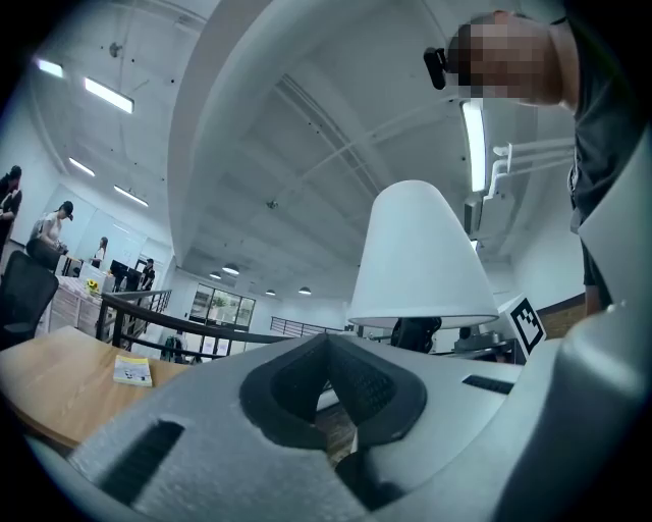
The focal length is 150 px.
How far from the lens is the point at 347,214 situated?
362.6cm

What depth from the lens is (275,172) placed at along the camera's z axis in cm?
270.8

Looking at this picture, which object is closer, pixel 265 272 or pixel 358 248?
pixel 358 248

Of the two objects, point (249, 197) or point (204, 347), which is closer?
point (249, 197)

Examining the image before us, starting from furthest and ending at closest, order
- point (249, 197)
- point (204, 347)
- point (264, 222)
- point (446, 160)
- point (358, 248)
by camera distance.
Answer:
point (204, 347)
point (358, 248)
point (264, 222)
point (249, 197)
point (446, 160)

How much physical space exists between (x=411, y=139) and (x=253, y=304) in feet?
31.004

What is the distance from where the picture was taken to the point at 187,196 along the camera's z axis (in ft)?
10.608

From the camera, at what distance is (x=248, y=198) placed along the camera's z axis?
3.462 metres

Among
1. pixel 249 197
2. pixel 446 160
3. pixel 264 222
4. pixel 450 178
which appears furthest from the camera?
pixel 264 222

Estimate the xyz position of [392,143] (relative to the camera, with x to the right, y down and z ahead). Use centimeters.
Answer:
(96.2, -167.6, 181.4)

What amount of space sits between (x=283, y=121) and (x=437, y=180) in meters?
2.728

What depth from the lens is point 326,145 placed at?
2132mm

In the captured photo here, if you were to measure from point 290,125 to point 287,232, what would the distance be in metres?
3.146

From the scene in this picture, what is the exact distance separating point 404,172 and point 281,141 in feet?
6.951

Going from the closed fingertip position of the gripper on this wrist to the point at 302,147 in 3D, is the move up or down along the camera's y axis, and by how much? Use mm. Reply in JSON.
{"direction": "up", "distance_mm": 1907}

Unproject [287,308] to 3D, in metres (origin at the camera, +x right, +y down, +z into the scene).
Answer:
(-1.968, 2.541, 7.591)

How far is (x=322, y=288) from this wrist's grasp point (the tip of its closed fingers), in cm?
705.3

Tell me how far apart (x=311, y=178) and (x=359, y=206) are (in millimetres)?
1224

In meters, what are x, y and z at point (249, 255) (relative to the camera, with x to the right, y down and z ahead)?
(-3.291, -0.159, 6.183)

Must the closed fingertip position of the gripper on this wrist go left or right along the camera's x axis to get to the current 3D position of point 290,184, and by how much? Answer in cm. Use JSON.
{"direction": "left", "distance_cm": 73.6}

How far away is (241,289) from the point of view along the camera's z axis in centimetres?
701.0

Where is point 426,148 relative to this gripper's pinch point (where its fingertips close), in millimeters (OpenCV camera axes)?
(1478, -1698, 1641)

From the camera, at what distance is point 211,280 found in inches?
271.74

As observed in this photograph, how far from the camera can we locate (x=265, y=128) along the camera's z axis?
75.10 inches

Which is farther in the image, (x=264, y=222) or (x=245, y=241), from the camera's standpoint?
(x=245, y=241)

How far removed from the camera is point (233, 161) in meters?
2.495

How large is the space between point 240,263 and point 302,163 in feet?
19.803
